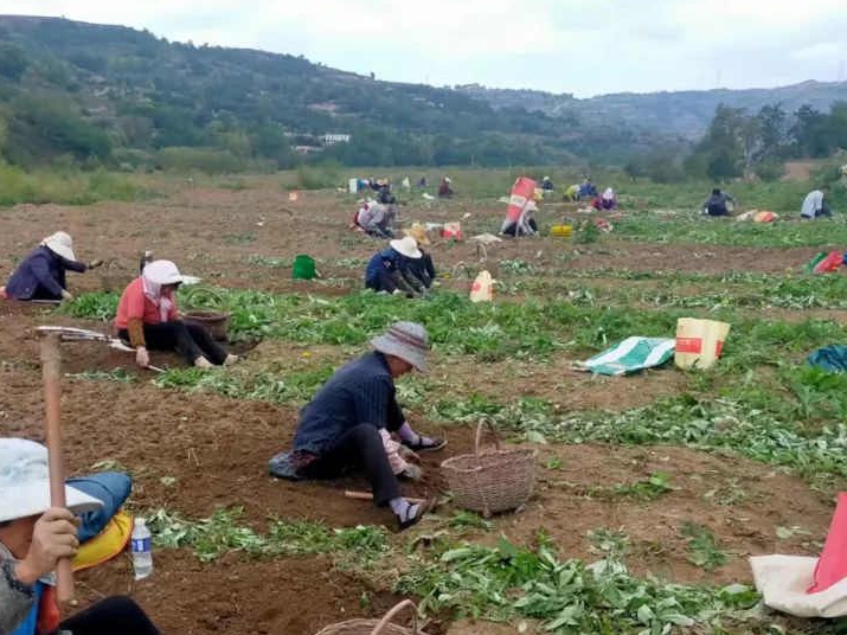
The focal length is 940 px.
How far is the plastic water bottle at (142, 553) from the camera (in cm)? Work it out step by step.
Opposite edges: (138, 517), (143, 580)
Actual span ≈ 30.0 cm
Span in pixels = √((143 - 138)² + (580 - 517)²) = 63 px
Distance = focal length · actual span / span in pixels = 940 · 30.0 / 63 = 447.6 cm
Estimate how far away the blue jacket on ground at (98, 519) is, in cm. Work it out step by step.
Opposite edges: (84, 474), (84, 543)
Actual span ≈ 24.6 cm
Span in pixels = 543 - 474 = 69 px
Distance = focal length · actual span / span in pixels = 940 · 24.6 / 69 = 335.1 cm
